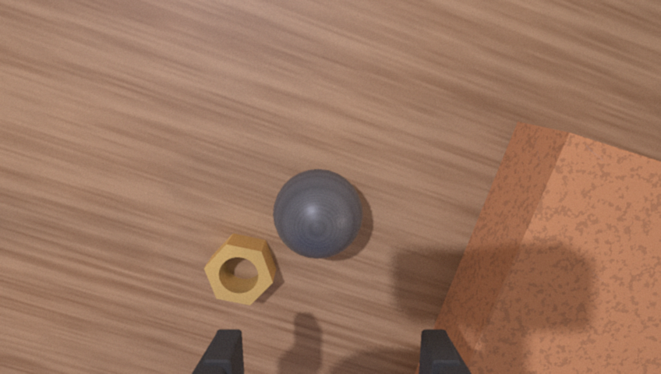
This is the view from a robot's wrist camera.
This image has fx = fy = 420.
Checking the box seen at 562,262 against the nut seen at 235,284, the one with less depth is the box.
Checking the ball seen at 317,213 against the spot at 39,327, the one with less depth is the ball seen at 317,213.
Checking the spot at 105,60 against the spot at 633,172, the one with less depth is the spot at 633,172.
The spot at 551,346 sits 16 centimetres from the camera.
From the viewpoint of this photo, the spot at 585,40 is 17 centimetres away.
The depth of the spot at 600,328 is 16 centimetres.
